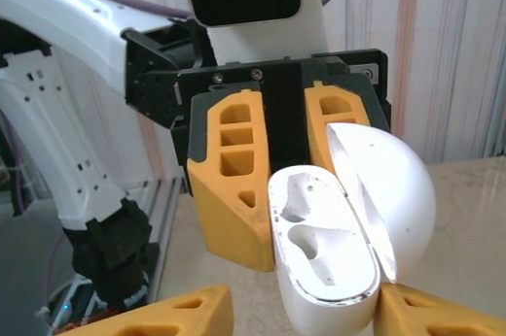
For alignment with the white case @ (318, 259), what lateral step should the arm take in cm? Right by 0.2 cm
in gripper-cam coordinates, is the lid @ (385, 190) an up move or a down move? Up
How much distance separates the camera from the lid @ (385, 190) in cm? 8.2 cm
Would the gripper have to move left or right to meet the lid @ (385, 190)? Right
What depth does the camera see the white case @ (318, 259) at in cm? 8.6 cm
